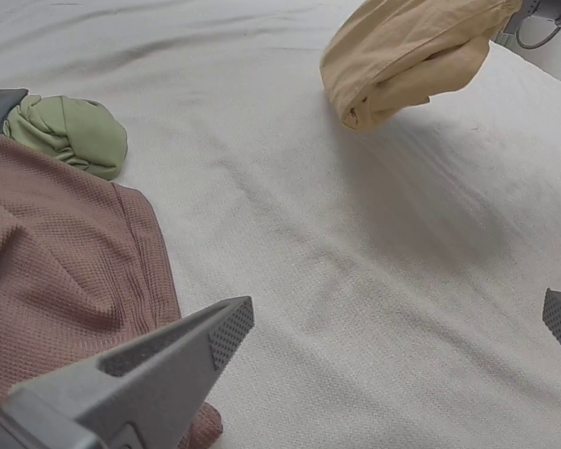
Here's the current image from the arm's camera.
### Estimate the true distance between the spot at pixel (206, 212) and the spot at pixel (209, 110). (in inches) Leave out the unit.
6.1

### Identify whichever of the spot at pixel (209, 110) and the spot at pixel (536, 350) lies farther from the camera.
spot at pixel (209, 110)

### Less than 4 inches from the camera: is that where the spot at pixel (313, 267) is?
No

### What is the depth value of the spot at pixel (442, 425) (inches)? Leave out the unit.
6.8

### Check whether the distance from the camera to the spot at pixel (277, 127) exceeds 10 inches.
Yes

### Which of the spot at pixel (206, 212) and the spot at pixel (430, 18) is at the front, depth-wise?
spot at pixel (430, 18)

